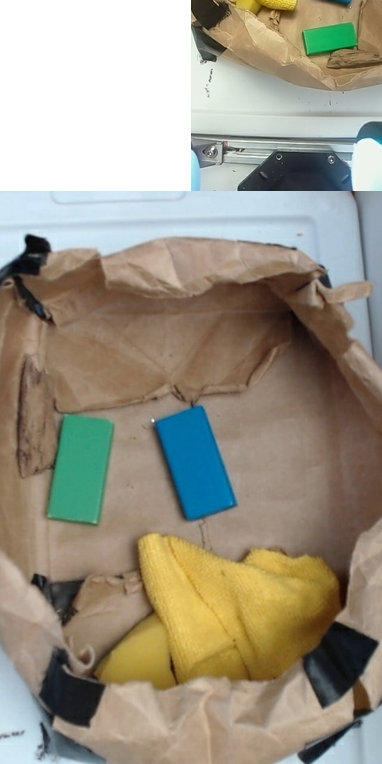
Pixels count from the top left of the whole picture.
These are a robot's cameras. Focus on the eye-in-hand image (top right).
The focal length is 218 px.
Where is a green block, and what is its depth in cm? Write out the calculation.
Pixel: (330, 38)
Opposite edges: (304, 43), (355, 34)
Apparent span = sqrt((355 - 304)**2 + (43 - 34)**2) = 52 px
Physical span ~ 6.2 cm
Distance from the camera = focal length * physical span / apparent span = 218 * 6.2 / 52 = 26.0 cm
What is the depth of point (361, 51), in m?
0.249
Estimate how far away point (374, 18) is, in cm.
26.2
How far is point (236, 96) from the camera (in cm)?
26.9
